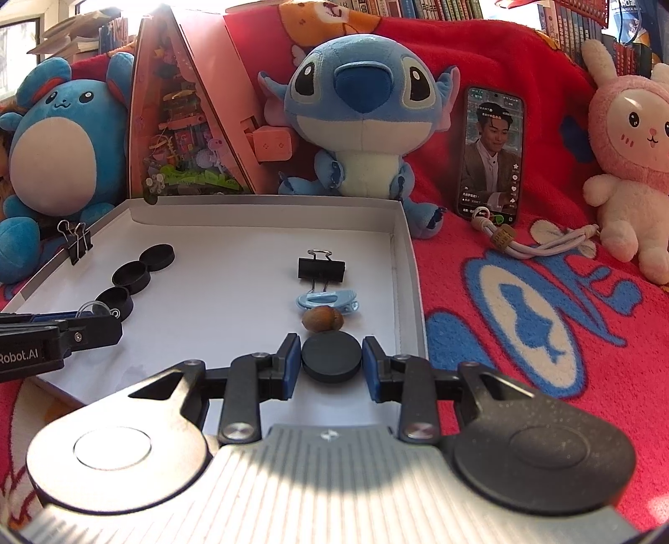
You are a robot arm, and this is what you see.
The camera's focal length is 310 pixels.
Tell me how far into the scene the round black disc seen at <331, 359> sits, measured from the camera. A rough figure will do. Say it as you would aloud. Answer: Fifteen centimetres
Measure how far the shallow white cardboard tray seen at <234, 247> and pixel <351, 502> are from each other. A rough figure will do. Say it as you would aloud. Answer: Twenty-five centimetres
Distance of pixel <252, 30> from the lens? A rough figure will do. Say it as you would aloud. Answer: Thirty centimetres
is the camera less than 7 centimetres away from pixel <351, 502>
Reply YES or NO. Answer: YES
